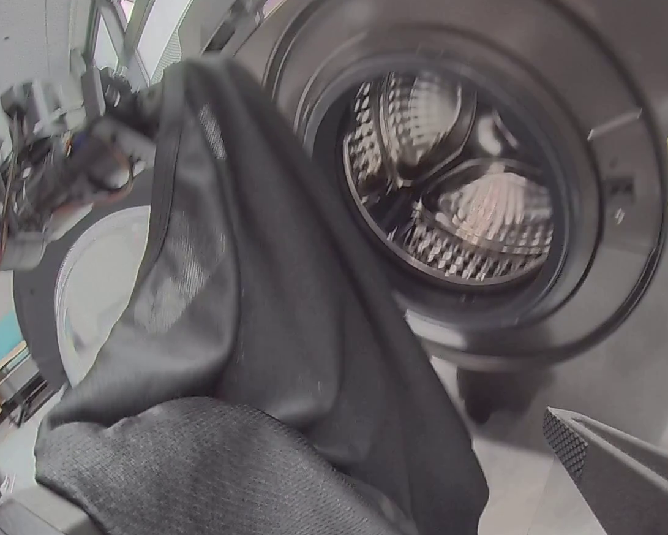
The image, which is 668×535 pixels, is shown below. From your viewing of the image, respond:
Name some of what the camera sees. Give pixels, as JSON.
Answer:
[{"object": "cloth", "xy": [262, 470]}]

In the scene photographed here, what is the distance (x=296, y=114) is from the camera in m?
0.347

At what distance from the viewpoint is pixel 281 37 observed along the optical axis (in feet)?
0.922

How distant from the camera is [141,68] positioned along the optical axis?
6.788 feet

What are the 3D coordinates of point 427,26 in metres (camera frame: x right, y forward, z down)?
(0.065, 0.195, -0.184)

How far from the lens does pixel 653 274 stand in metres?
0.169

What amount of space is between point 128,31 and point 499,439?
3.145 metres

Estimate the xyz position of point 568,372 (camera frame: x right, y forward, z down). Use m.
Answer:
(0.252, 0.281, 0.120)

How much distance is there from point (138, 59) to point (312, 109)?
271.6cm

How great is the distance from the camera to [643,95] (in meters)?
0.118

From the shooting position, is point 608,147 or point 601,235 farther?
point 601,235

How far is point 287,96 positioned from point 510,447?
636mm

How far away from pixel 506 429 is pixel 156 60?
2.753 meters

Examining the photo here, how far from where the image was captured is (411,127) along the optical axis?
0.569 m

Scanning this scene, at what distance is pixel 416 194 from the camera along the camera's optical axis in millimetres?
651

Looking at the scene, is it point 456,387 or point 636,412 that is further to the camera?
point 456,387

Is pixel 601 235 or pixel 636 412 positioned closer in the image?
pixel 601 235

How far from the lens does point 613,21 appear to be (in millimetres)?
106
